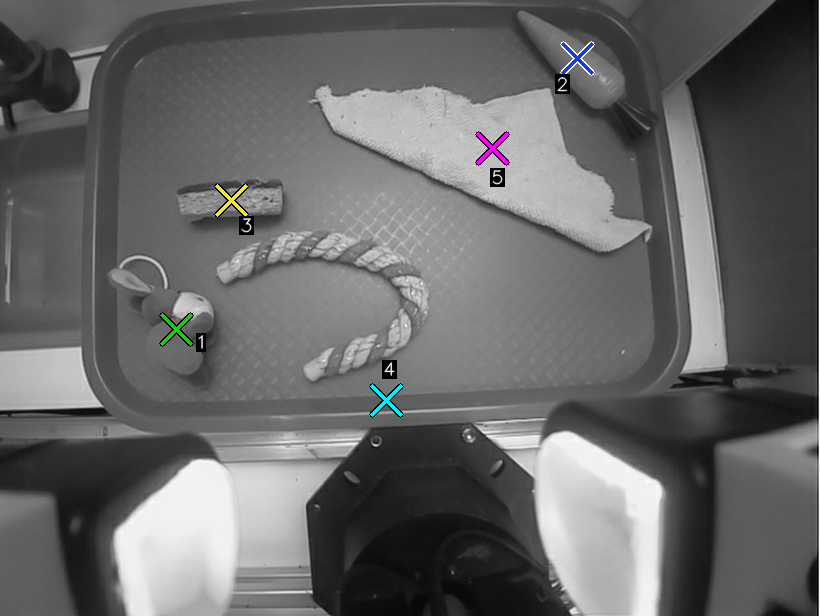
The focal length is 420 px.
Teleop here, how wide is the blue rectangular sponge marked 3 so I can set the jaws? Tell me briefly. 2.3 cm wide.
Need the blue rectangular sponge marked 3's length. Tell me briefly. Looks like 6.8 cm.
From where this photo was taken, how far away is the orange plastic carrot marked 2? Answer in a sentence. I'd say 29.2 cm.
